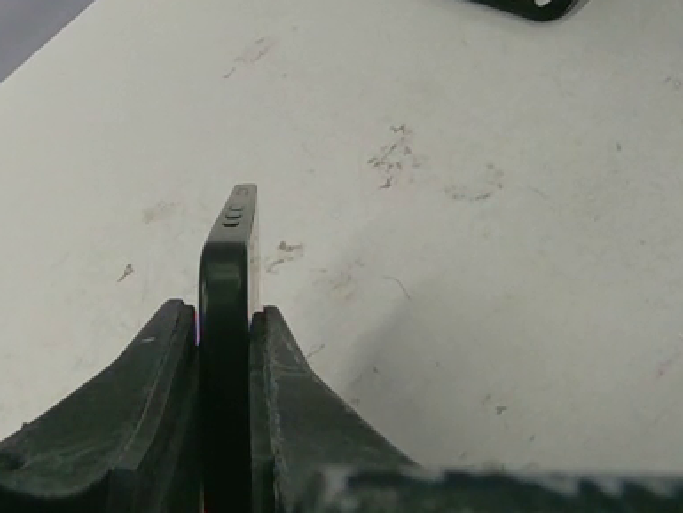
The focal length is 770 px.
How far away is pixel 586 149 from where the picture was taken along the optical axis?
32.7 centimetres

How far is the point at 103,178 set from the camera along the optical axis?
1.486 ft

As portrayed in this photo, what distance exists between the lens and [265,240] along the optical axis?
1.217 ft

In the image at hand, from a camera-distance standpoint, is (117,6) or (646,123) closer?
(646,123)

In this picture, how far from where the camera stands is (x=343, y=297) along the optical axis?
33.5 cm

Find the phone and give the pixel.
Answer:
(229, 276)

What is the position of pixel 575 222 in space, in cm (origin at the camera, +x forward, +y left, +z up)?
(31.1, -9.0, 1.3)

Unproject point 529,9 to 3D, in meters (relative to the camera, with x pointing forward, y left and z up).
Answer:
(0.379, -0.090, 0.119)

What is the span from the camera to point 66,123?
0.506 metres

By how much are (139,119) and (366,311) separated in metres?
0.228

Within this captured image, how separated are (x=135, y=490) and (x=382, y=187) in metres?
0.304

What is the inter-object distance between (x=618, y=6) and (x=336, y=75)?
0.141 metres

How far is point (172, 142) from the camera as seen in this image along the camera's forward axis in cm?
44.5

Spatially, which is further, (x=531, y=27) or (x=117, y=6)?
(x=117, y=6)

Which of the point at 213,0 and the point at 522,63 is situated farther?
the point at 213,0

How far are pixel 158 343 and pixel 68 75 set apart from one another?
48.3 centimetres

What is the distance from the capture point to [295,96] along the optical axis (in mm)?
422

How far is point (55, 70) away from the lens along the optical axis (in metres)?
0.555
